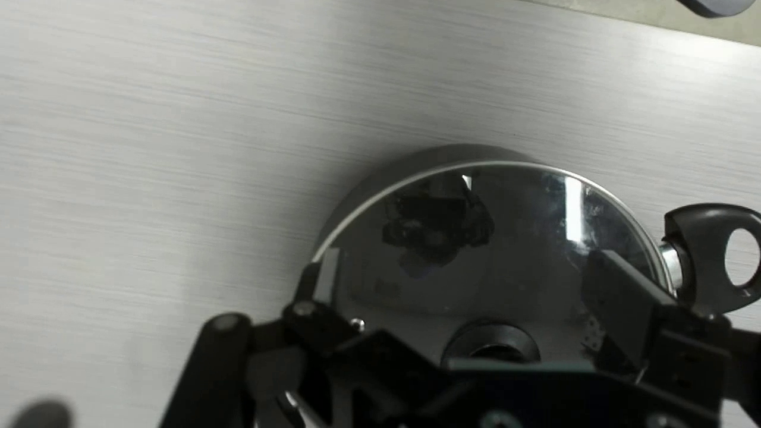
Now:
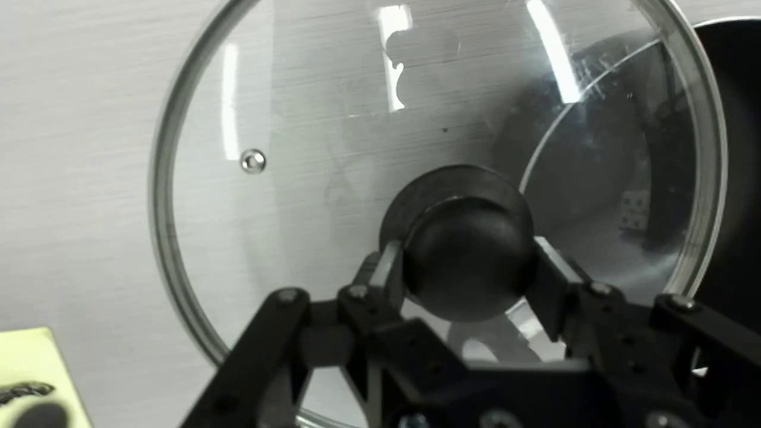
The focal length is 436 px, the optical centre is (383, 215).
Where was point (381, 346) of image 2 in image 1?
on the gripper
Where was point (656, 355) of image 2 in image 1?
on the gripper
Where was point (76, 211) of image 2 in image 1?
out of view
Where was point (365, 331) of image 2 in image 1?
on the gripper
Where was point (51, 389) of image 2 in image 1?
out of view
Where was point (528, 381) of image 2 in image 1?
on the gripper
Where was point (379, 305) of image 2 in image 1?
on the gripper
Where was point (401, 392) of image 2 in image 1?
on the gripper
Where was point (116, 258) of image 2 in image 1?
out of view
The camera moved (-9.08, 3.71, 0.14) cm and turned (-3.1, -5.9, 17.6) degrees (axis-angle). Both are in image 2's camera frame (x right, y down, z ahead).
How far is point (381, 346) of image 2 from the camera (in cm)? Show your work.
In image 1: it moves with the camera, so can't triangulate
Depth: about 9.6 cm
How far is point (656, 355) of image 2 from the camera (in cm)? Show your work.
In image 1: it moves with the camera, so can't triangulate
Depth: about 9.2 cm
